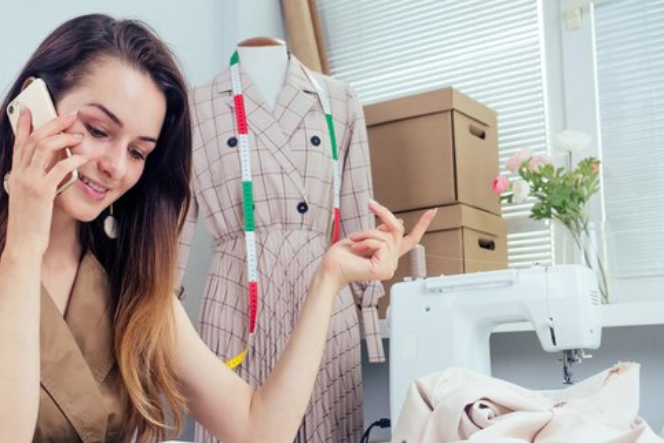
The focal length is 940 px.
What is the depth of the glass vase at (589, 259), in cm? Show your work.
Endpoints: (573, 223), (609, 303)
Physical span ~ 23.3 cm
Apparent span = sqrt((609 - 573)**2 + (303 - 223)**2) = 88 px
Depth = focal length * physical span / apparent span = 940 * 23.3 / 88 = 248.9 cm
